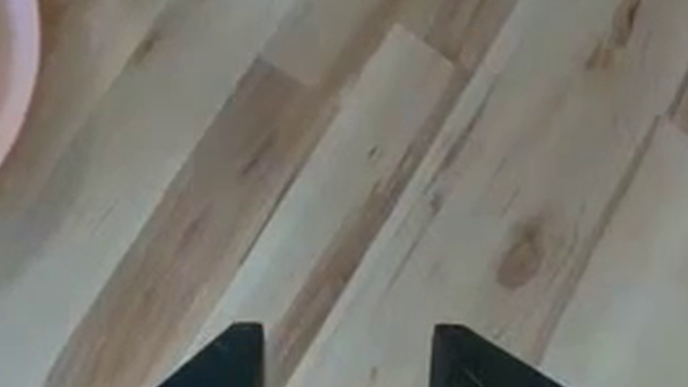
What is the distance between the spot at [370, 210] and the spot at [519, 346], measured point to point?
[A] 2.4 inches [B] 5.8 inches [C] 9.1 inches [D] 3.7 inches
[D] 3.7 inches
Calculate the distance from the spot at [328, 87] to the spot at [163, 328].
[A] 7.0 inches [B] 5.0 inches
[B] 5.0 inches
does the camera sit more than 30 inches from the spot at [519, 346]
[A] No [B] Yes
[A] No
